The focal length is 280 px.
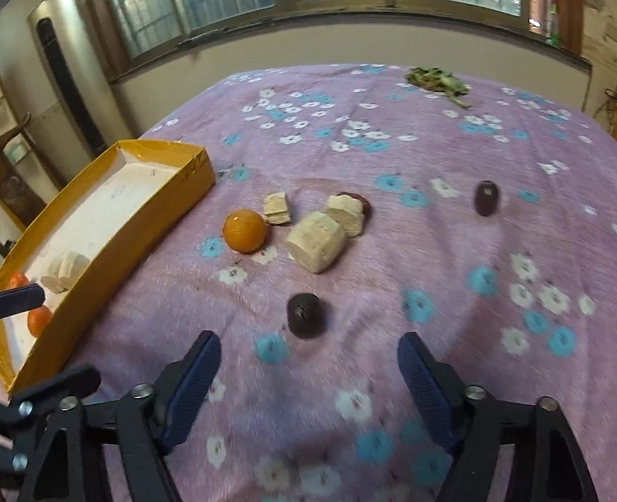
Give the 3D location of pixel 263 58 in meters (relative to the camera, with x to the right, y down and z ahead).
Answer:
(-0.208, -0.914, 1.089)

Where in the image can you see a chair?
(11, 185)

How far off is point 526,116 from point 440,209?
12.48 inches

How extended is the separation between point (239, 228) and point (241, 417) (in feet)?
0.399

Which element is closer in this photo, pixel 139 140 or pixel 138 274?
pixel 138 274

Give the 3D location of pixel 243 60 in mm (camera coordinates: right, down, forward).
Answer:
(-314, -934, 1120)

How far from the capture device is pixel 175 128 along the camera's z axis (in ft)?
1.358

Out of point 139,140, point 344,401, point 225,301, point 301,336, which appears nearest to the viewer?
point 344,401

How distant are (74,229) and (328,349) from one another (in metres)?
0.361

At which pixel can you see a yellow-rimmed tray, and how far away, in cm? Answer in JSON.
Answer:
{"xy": [163, 201], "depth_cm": 22.4}

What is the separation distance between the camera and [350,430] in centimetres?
11.9

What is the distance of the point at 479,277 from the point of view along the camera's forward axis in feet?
0.523

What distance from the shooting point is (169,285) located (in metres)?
0.198

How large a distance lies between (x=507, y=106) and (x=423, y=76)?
15.0 cm

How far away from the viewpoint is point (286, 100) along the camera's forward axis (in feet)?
1.335

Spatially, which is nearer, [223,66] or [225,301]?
[225,301]

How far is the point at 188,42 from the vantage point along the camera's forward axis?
1.054m

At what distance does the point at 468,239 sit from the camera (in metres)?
0.180

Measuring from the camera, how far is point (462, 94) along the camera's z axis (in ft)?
1.171
